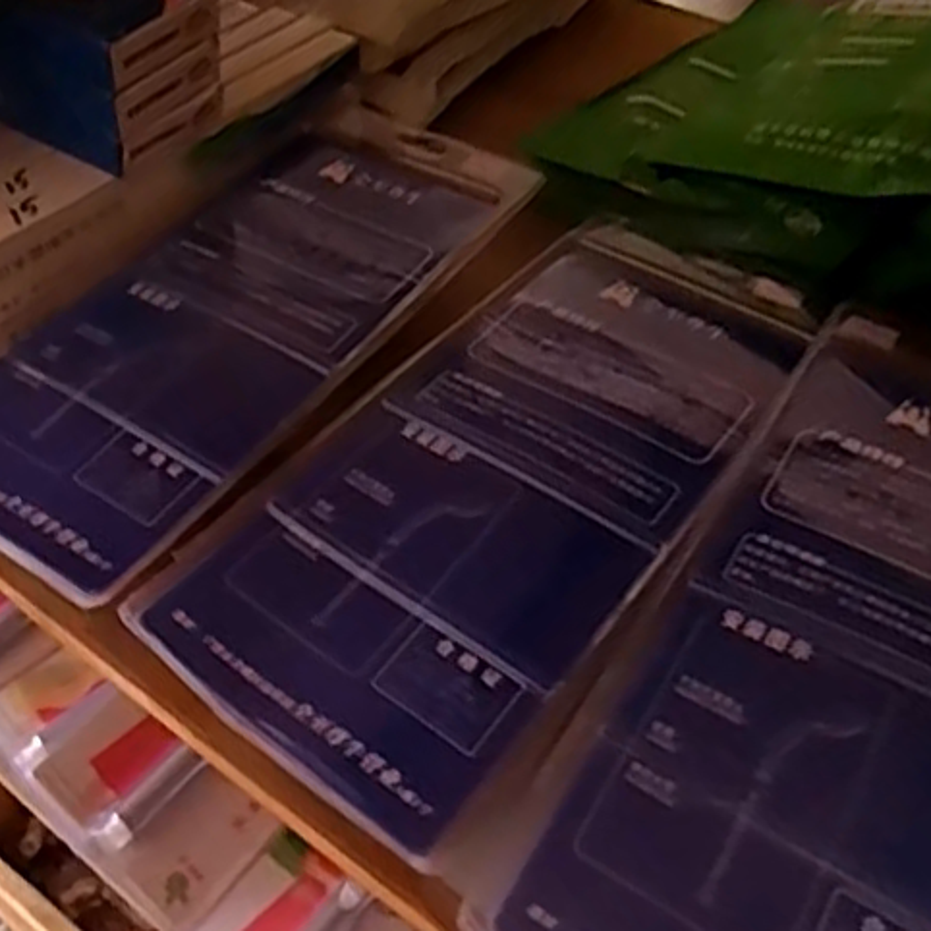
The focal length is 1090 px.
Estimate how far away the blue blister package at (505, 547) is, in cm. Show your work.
Opposite edges: (285, 771), (759, 298)
True size ≈ 26.1 cm
Size in pixels = √((759 - 285)² + (771 - 298)²) = 670 px
Distance = focal length × true size / size in pixels = 1090 × 26.1 / 670 = 42.5 cm
